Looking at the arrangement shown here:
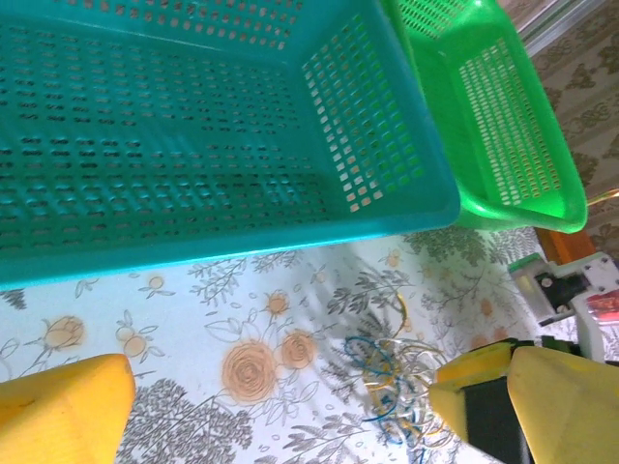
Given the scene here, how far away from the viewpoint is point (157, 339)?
239 mm

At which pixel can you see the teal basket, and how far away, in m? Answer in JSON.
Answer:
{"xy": [241, 249], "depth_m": 0.175}

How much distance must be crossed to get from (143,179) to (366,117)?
7.57 inches

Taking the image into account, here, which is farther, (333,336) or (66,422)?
(333,336)

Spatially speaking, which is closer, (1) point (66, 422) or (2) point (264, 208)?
(1) point (66, 422)

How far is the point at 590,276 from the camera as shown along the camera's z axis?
220 mm

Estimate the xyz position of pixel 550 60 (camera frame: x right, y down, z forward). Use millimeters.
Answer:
(437, -317, 685)

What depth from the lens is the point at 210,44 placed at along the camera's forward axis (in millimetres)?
343

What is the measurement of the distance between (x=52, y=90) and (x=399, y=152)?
0.26 metres

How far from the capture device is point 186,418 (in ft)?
0.76

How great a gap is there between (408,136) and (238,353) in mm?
214

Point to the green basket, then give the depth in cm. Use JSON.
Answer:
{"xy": [522, 215], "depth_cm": 34.6}

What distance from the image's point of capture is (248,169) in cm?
32.0

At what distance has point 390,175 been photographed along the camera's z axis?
1.059 feet

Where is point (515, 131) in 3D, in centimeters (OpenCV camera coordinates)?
(27.2, -13.6, 50.4)

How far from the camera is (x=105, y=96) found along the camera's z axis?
0.909ft

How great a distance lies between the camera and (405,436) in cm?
30.7

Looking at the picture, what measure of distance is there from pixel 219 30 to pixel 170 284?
0.23 m

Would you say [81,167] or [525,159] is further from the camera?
[525,159]
